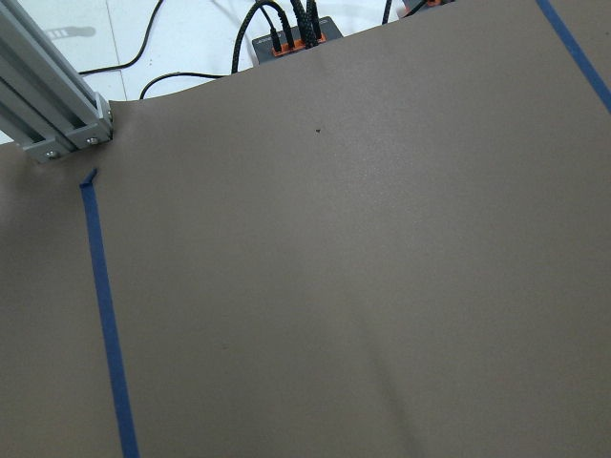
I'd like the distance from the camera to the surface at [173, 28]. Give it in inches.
Around 21.1 inches.
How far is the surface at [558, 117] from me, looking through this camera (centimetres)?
Around 33.2 centimetres.
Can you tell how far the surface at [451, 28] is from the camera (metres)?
Around 0.370 metres.
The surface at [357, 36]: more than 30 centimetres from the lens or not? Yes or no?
Yes.
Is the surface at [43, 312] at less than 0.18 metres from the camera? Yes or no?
No.
